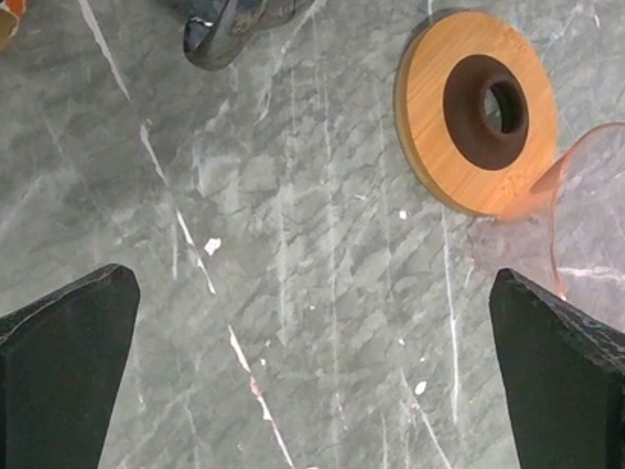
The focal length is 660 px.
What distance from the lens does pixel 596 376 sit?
0.289 ft

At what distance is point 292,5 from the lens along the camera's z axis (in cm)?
30.0

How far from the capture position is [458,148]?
36.7cm

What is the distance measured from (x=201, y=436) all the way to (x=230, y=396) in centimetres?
2.1

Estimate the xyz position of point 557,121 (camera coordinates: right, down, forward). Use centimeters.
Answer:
(16.3, -7.6, 42.8)

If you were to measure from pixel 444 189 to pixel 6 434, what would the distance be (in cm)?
29.6

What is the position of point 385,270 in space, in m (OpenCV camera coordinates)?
(0.040, 0.019, 0.355)

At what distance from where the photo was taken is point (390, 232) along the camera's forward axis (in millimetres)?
357

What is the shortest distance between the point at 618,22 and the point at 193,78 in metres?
0.333

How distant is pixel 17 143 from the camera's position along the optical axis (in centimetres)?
26.9

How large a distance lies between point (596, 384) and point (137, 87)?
0.252m

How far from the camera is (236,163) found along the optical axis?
0.315 meters

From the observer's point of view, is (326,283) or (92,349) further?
(326,283)

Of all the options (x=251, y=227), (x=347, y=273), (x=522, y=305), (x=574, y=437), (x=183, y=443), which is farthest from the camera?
(x=347, y=273)

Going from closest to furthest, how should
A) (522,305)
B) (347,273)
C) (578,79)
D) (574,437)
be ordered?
(574,437)
(522,305)
(347,273)
(578,79)

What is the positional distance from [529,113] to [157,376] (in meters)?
0.265

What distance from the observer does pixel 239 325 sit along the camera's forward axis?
313mm

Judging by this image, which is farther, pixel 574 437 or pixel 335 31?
pixel 335 31

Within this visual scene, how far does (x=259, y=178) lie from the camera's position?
1.053 ft

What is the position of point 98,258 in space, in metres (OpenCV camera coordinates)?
(-0.091, 0.010, 0.283)

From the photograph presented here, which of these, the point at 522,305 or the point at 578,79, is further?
the point at 578,79

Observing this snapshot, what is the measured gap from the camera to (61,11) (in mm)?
279

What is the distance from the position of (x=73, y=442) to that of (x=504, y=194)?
0.314 metres
